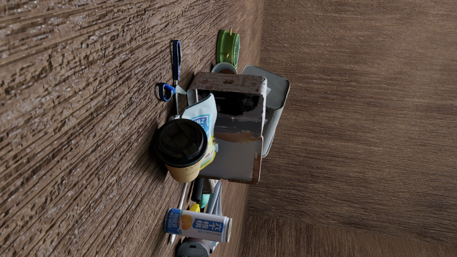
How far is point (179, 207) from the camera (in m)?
0.757
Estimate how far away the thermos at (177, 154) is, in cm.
60.2
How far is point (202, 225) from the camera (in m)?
0.658
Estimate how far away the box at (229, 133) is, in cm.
79.3
